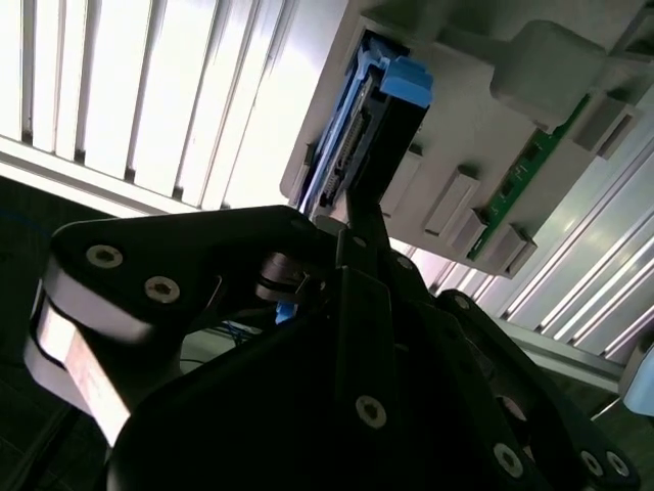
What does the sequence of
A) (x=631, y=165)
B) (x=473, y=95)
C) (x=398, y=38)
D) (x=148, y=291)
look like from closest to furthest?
(x=148, y=291) < (x=398, y=38) < (x=473, y=95) < (x=631, y=165)

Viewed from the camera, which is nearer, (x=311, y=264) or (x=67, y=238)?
(x=67, y=238)

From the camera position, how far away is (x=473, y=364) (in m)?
0.087

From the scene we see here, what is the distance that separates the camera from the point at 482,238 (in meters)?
0.306

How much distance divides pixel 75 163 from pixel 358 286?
31.3 centimetres

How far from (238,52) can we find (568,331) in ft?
1.258

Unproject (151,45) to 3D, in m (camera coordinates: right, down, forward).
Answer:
(-0.119, -0.134, 0.273)

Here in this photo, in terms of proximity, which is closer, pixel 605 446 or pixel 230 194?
pixel 605 446

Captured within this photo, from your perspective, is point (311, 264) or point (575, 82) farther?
point (575, 82)

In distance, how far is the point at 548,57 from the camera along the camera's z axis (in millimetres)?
137

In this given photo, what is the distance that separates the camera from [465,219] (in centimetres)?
32.0

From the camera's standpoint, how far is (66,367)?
0.079 metres

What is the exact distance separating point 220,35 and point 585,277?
356 millimetres

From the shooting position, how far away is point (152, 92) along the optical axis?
289mm

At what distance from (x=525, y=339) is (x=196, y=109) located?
363mm

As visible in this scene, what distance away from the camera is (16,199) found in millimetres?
1252

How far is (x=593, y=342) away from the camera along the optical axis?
1.297 feet

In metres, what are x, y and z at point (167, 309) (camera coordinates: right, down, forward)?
(-0.028, 0.012, 0.072)

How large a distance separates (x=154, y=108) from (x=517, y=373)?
291mm

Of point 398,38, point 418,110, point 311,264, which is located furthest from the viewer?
point 398,38

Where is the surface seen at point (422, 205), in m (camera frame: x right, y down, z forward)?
(0.075, -0.030, 0.316)

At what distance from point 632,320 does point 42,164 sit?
1.771 feet

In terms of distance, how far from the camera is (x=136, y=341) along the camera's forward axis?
71 millimetres
